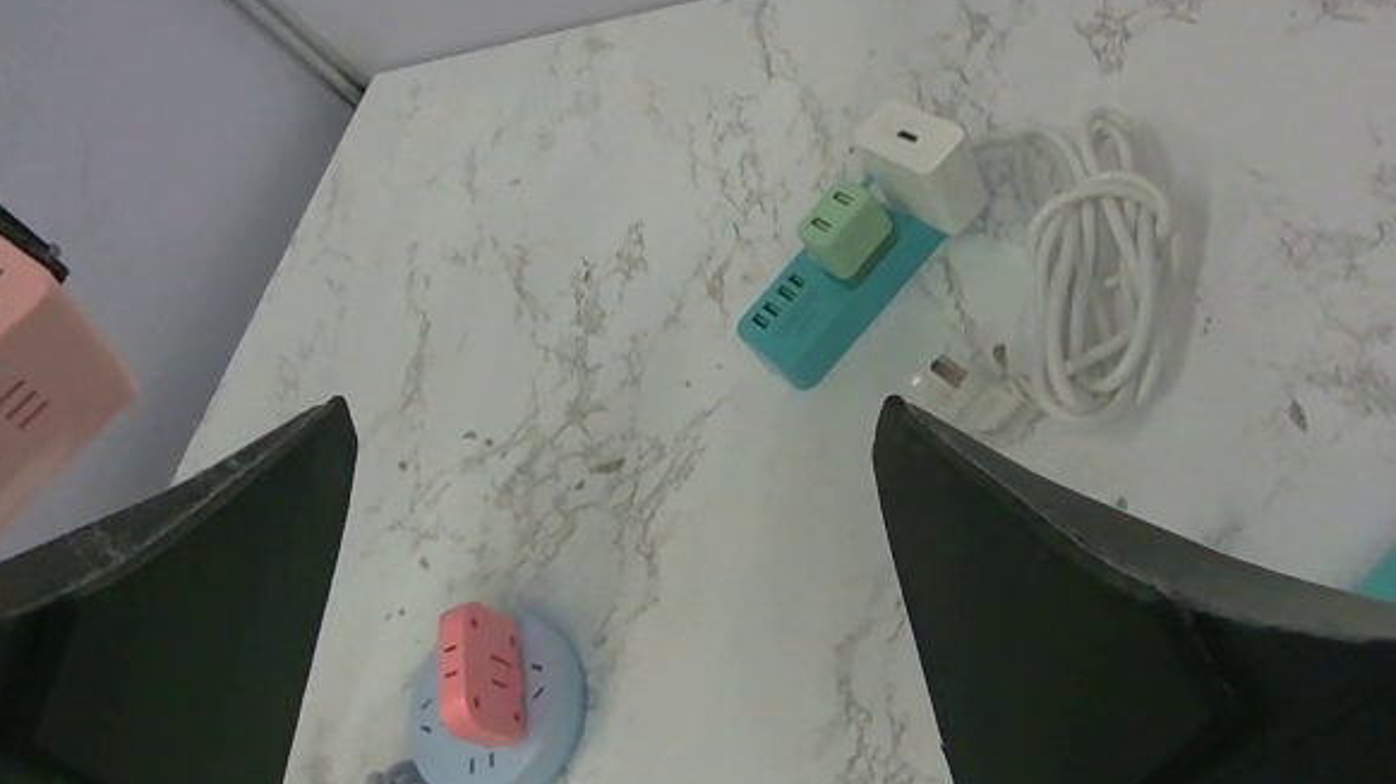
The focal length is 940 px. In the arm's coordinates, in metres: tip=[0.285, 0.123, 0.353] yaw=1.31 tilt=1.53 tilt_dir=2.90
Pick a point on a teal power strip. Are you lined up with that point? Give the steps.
Teal power strip: at (807, 317)
Spot straight below the gripper: (1054, 778)
Gap right in the image ~ -0.060 m
Gap up in the image ~ 0.234 m
Image right, in the arm's axes = (cos(yaw), sin(yaw)) = (cos(1.31), sin(1.31)) = (0.258, 0.966)
Image up, in the arm's axes = (-sin(yaw), cos(yaw)) = (-0.966, 0.258)
Move = gap right * image right + gap up * image up = -0.060 * (0.258, 0.966) + 0.234 * (-0.966, 0.258) = (-0.242, 0.002) m
Target = tip + move = (0.285, 0.123) + (-0.242, 0.002) = (0.043, 0.125) m
Distance to move = sqrt((-0.242)**2 + 0.002**2) = 0.242 m
Lined up (within 0.02 m)? 0.242 >= 0.02, so no
